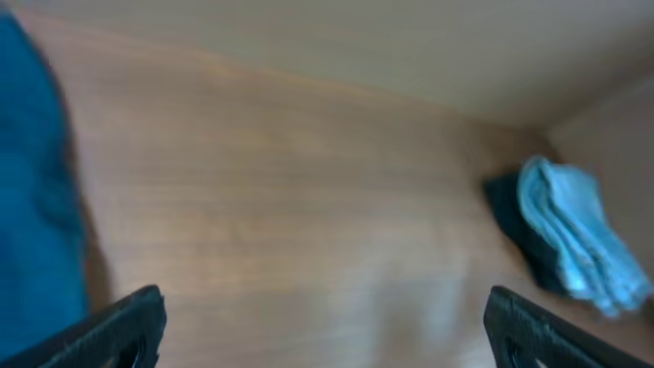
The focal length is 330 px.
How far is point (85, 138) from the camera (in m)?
0.382
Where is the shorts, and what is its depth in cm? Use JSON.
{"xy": [574, 237], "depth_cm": 58.3}
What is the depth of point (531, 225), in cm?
60.9
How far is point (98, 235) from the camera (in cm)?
33.7
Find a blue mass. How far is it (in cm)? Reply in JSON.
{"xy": [36, 205], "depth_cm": 27.8}
